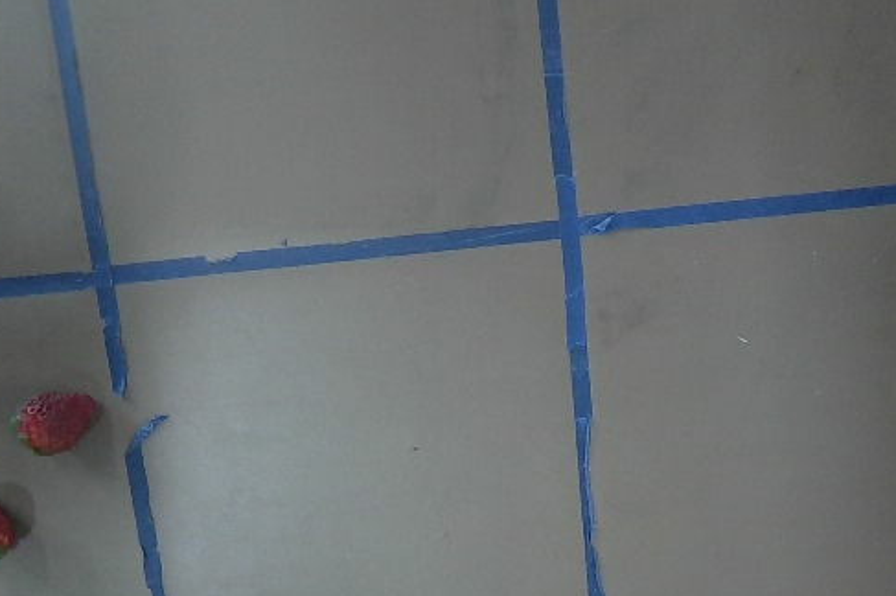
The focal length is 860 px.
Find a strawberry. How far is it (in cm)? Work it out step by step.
Location: (54, 420)
Edge pixels: (30, 448), (74, 394)
Span in pixels = sqrt((74 - 30)**2 + (448 - 394)**2) = 70 px
Actual span ~ 3.5 cm
Distance = focal length * actual span / span in pixels = 860 * 3.5 / 70 = 43.0 cm
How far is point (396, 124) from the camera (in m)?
0.434
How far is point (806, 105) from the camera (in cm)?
43.7
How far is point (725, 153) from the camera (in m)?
0.440
